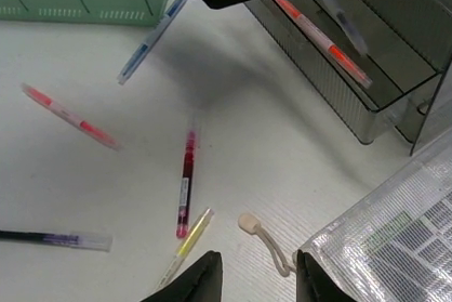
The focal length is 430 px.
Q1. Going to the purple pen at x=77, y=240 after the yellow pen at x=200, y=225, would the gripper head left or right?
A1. left

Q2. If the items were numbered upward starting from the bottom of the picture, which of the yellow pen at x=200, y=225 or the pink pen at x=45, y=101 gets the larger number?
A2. the pink pen

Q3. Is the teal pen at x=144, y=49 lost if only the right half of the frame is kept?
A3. yes

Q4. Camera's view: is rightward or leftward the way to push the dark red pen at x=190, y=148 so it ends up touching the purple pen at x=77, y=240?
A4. leftward

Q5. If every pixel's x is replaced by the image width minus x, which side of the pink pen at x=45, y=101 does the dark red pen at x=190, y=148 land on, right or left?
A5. left

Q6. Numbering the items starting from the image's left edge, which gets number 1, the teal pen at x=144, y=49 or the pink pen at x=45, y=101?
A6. the pink pen

